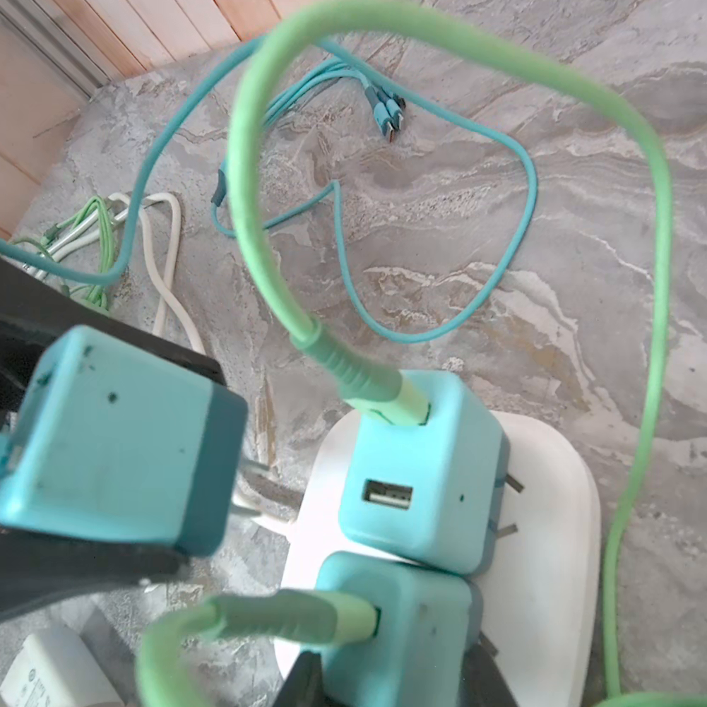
**Starting at the white socket located at (549, 505) in the picture, which horizontal direction leads away from the freed plug located at (117, 445), left or right?**
right

**If someone said the freed plug located at (117, 445) is to the right of the white socket located at (549, 505) in this photo, would they be wrong?**
yes

